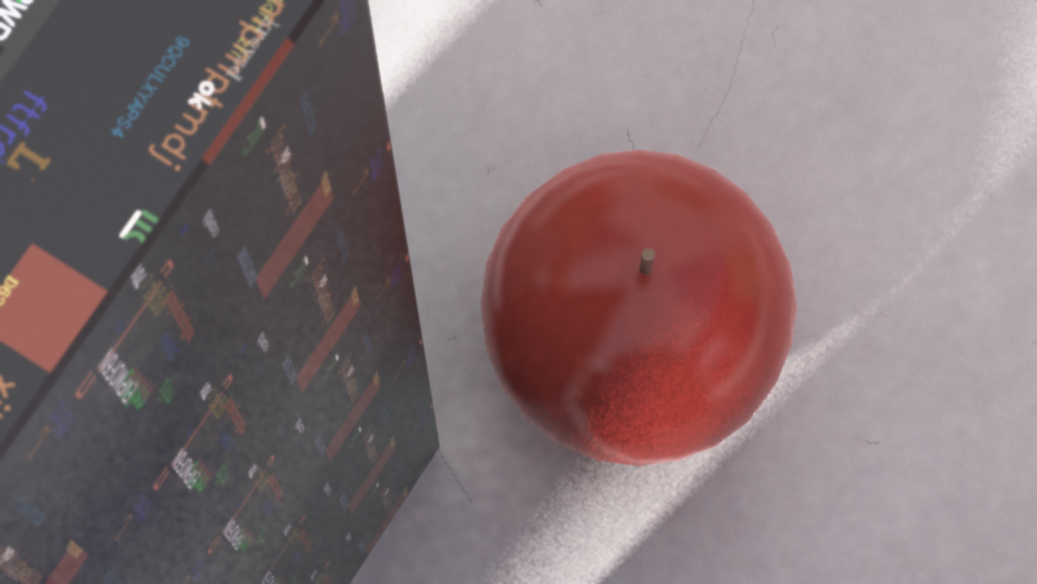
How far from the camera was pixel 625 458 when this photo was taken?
47.2 cm

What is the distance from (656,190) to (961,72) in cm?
10.3

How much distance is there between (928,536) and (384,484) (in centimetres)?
12.2

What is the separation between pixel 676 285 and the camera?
0.453 m

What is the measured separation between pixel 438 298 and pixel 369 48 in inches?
9.65

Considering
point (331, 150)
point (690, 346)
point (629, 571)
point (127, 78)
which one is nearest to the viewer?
point (127, 78)

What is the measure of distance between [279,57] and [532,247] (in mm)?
223

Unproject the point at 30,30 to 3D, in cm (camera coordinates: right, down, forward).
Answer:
(-5.1, -2.7, 24.2)

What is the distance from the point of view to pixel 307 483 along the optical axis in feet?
1.273

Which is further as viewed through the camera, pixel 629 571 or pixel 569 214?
pixel 629 571

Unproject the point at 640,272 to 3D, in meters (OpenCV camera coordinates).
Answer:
(0.024, -0.004, 0.453)

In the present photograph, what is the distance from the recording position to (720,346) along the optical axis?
1.493 feet

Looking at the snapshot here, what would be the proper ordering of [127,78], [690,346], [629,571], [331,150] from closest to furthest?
[127,78]
[331,150]
[690,346]
[629,571]

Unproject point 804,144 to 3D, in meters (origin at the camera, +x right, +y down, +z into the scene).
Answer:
(0.064, -0.033, 0.524)

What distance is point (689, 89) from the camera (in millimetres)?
527

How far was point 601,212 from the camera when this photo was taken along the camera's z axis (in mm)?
459

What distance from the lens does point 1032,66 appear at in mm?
528

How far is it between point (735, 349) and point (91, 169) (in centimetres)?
23.7

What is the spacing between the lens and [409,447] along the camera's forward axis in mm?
467

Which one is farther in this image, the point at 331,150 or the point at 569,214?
the point at 569,214

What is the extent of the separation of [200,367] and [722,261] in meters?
0.193

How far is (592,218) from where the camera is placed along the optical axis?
45.9 centimetres
